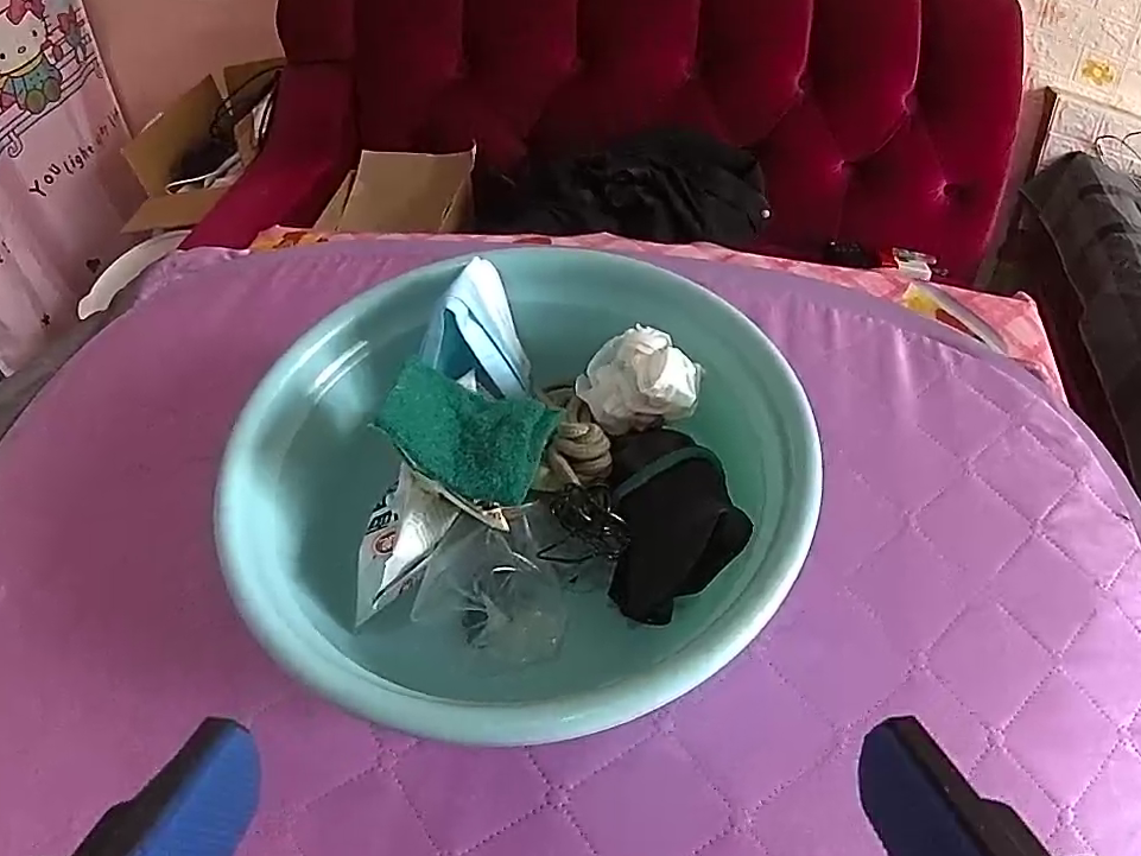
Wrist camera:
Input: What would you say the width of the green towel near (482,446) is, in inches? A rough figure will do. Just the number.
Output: 3
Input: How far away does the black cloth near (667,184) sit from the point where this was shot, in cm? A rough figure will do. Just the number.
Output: 93
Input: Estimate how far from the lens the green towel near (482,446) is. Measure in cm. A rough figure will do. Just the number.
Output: 31
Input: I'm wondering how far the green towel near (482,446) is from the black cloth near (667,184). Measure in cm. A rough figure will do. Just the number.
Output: 77
